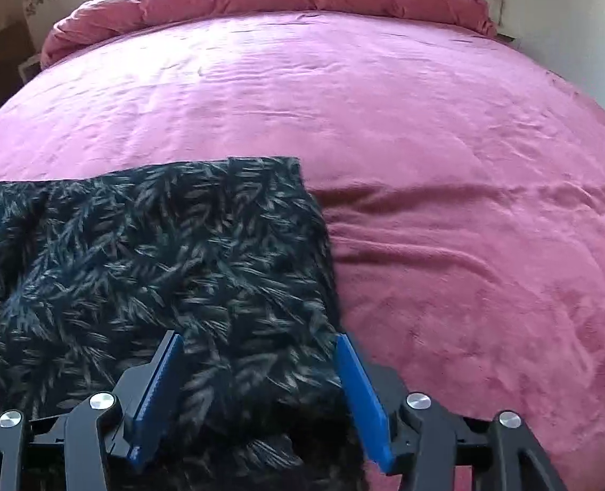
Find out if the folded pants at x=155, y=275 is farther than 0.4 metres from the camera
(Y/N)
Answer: N
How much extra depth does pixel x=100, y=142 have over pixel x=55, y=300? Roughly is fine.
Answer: 0.17 metres
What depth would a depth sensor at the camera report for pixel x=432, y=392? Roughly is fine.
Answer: 0.15 metres
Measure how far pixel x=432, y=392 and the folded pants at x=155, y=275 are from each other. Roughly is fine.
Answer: 0.16 metres
